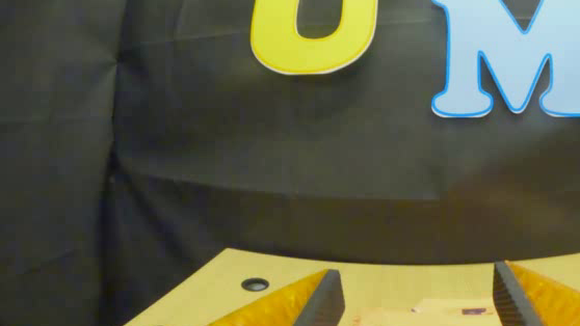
Pixel (251, 253) vs the black booth wall at (416, 159): is the first one nearer the camera?
No.
Along the viewing direction, how far away is pixel (563, 65)?
I'd estimate 478 mm.
What is the depth value of pixel (482, 38)?
Its depth is about 543 mm.
What's the z-distance of pixel (189, 124) from the camera?
Roughly 839 mm from the viewpoint.
From where the camera stands, is pixel (287, 117) or pixel (162, 170) closer?
Pixel (287, 117) is the nearer one.
Taking depth into account, what's the distance between the black booth wall at (416, 159) and pixel (482, 38)?
It's about 322 mm.
the depth at pixel (366, 31)?
The depth is 655 mm.
